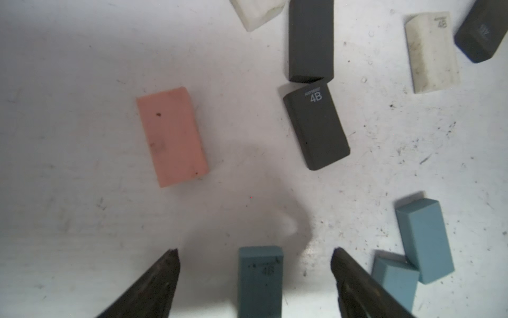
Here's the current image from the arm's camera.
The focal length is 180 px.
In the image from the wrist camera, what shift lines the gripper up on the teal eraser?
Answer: Right: 0.4cm, down: 1.2cm
